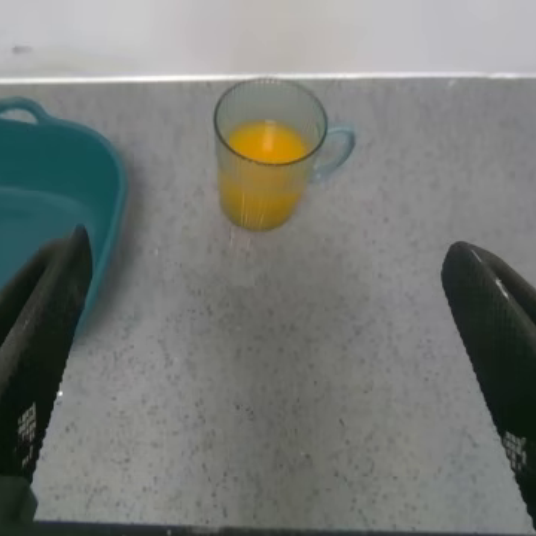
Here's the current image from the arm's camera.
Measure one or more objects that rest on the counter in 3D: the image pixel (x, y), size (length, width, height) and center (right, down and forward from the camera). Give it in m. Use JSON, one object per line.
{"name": "glass mug", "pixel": [270, 133], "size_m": [0.121, 0.085, 0.105], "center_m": [0.016, -0.087, 0.413]}

